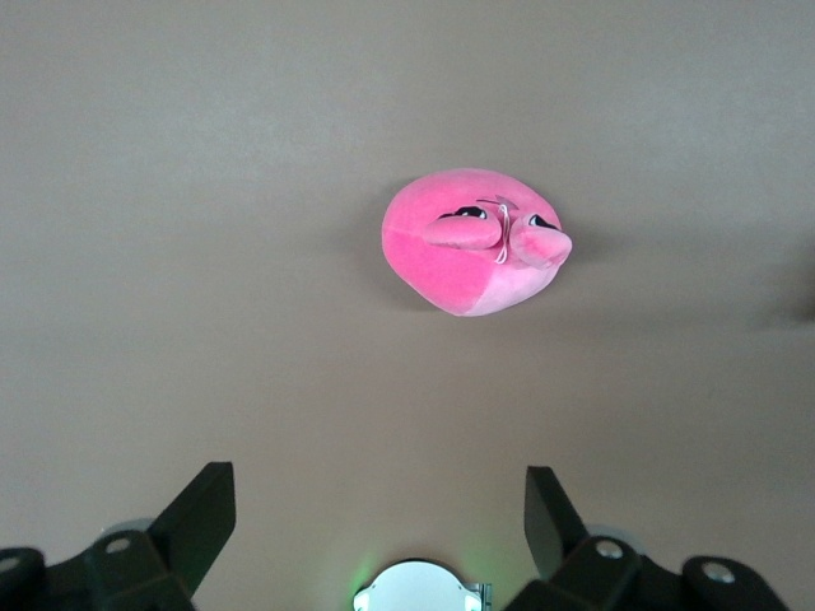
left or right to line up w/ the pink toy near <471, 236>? Right.
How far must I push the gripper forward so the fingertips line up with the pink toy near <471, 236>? The pink toy near <471, 236>: 23.8 cm.
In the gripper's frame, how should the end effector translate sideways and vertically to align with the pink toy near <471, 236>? It's 5.8 cm right and 10.1 cm up.
